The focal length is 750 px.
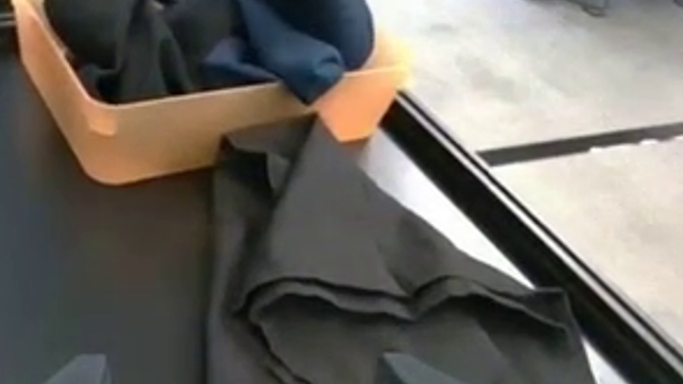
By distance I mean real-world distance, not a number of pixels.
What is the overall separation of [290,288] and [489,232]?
0.198 metres

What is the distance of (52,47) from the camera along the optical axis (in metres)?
0.470

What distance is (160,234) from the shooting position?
1.504 feet

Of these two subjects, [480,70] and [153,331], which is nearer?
[153,331]

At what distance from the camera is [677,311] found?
1989 millimetres

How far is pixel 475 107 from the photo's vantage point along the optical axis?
2537 mm

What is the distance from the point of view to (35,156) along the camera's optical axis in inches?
19.11

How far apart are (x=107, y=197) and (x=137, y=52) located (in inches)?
3.82

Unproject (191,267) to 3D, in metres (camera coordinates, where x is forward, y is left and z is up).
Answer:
(0.444, 0.091, -0.045)

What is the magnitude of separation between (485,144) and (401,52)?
1.821 meters

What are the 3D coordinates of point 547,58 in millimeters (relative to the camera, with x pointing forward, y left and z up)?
(2952, -712, 467)

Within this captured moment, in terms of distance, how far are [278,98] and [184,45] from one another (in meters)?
0.079

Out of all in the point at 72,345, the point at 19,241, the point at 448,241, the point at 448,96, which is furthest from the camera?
the point at 448,96

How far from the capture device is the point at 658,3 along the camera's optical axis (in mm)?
3685

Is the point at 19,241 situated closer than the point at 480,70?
Yes

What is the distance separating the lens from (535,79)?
9.219ft

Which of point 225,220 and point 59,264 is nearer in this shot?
point 59,264

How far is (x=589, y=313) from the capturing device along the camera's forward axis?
0.504 m

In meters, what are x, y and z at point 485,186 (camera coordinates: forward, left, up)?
(0.569, -0.098, 0.003)

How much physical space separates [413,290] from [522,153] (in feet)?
6.581

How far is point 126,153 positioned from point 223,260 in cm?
9.6

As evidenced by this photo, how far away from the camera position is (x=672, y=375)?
47.3 centimetres

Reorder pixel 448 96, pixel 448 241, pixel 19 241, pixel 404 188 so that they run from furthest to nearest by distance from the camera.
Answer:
pixel 448 96
pixel 404 188
pixel 448 241
pixel 19 241
